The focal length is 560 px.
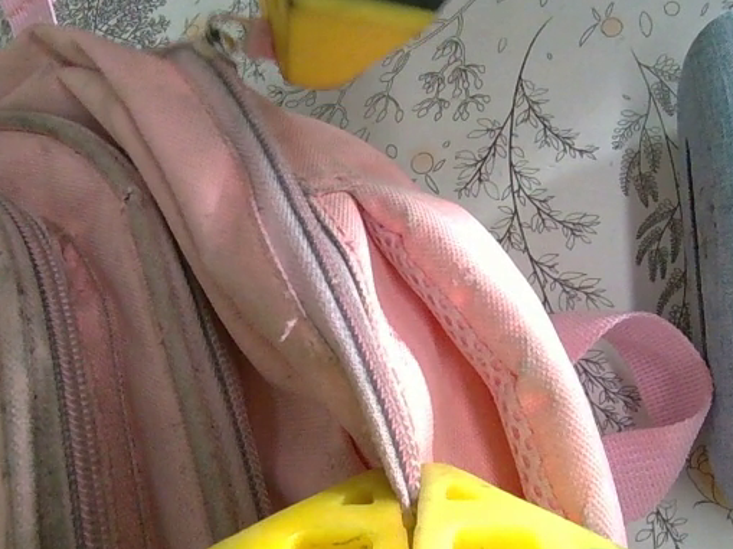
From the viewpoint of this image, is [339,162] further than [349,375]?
Yes

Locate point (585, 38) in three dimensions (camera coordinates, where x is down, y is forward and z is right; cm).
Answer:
(-9.1, 21.4, 8.5)

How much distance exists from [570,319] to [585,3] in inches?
5.30

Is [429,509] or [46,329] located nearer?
[429,509]

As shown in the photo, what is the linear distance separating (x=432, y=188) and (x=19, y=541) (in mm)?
163

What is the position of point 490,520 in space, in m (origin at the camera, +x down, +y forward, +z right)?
(0.032, 0.071, 0.016)

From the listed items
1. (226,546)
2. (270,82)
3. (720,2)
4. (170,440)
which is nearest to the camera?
(226,546)

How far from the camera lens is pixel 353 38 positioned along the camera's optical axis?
0.418ft

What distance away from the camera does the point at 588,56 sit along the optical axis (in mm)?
211

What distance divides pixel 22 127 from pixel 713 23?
20.3 cm

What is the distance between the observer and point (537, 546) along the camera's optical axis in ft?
0.21

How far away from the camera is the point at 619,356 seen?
17.6 centimetres

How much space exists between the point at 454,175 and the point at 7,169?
14.0cm

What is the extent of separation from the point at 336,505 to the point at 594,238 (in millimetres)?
147

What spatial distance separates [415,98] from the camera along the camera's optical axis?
0.23 m

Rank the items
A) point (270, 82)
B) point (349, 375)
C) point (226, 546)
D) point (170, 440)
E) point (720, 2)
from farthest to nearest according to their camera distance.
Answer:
1. point (270, 82)
2. point (720, 2)
3. point (170, 440)
4. point (349, 375)
5. point (226, 546)

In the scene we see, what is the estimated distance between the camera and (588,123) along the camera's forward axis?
0.20 meters

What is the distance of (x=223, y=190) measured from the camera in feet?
0.35

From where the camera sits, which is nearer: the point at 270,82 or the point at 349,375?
the point at 349,375

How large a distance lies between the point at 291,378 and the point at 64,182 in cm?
7.8

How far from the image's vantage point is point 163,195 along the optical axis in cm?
11.5

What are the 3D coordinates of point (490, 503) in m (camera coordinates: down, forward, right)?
(0.032, 0.075, 0.017)

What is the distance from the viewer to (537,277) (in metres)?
0.19
